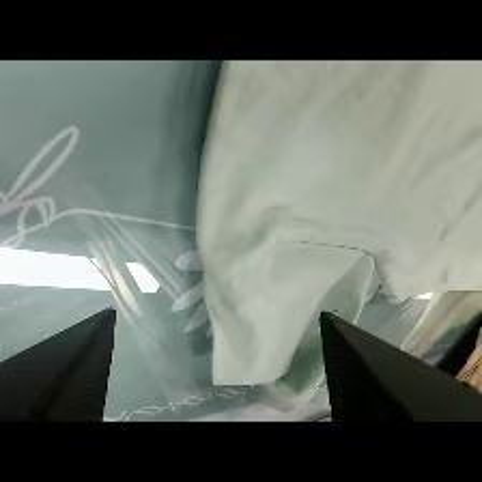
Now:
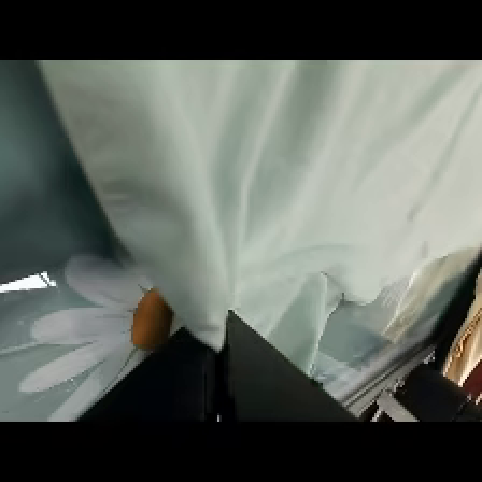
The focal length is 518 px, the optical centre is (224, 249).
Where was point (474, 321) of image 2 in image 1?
[472, 369]
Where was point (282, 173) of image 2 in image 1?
[362, 158]
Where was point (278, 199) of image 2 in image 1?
[354, 179]
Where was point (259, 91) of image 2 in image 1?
[365, 87]
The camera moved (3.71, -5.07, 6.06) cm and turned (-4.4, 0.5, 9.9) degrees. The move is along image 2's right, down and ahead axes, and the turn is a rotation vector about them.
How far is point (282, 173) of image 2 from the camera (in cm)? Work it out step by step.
In image 1: (362, 158)
Lens distortion: small
With the camera's turn undone = (362, 158) rotated by (4.4, -0.5, -9.9) degrees = (338, 94)
Shift in y = 94 - 173 = -79 px
Pixels from centre = 94 - 249 = -155 px
Depth = (focal length * move down - pixels from centre * move ahead) / shift = (518 * (-5.07) - (-155) * 6.06) / (-79) = (-2626.26 - (-939.3)) / (-79) = -1686.96 / (-79) = 21.4 cm
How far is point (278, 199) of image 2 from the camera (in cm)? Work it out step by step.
In image 1: (354, 179)
Lens distortion: small
With the camera's turn undone = (354, 179) rotated by (4.4, -0.5, -9.9) degrees = (334, 117)
Shift in y = 117 - 199 = -82 px
Pixels from centre = 117 - 249 = -132 px
Depth = (focal length * move down - pixels from centre * move ahead) / shift = (518 * (-5.07) - (-132) * 6.06) / (-82) = (-2626.26 - (-799.92)) / (-82) = -1826.34 / (-82) = 22.3 cm
